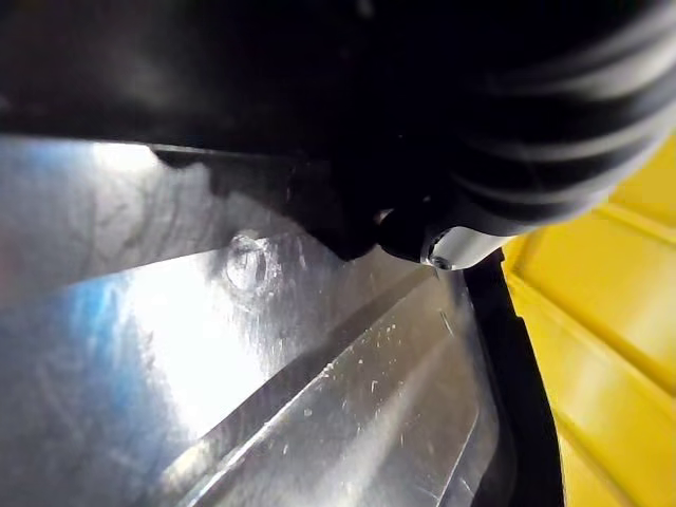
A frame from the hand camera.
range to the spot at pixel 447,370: 0.120 m
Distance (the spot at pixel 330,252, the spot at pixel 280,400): 0.037 m
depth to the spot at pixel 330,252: 0.084 m
